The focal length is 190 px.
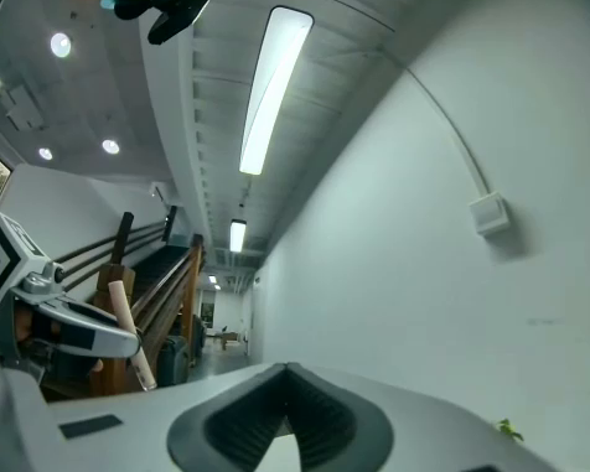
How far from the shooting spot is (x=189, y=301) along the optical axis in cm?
254.3

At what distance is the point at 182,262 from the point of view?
212.2 centimetres

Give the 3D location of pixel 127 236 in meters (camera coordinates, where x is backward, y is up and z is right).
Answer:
(-2.510, 0.108, -2.791)

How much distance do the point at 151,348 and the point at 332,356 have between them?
5.314ft

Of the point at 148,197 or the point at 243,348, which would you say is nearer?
the point at 148,197

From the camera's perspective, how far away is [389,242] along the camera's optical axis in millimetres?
725

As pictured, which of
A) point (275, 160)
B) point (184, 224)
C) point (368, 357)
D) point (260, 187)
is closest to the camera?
point (368, 357)

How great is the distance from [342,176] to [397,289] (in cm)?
82.9

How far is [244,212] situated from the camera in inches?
109.08

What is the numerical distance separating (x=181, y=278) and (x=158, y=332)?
0.89m

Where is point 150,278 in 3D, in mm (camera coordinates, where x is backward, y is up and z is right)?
(-2985, -718, -2781)

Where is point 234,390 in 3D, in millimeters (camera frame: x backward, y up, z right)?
(-64, -69, -27)

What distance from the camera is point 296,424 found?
0.07 metres

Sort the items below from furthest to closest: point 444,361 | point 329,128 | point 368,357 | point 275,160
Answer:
1. point 275,160
2. point 329,128
3. point 368,357
4. point 444,361

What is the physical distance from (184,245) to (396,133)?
190.12 inches

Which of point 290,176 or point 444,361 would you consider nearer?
point 444,361

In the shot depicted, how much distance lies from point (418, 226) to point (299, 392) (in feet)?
2.27

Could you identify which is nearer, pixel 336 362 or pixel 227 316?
pixel 336 362

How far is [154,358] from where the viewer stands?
4.146 ft

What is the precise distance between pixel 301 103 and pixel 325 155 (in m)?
0.45

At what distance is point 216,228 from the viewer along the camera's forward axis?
3.20 meters

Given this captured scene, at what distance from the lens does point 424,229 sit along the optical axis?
0.57 meters

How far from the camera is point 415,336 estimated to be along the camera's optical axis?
1.627ft
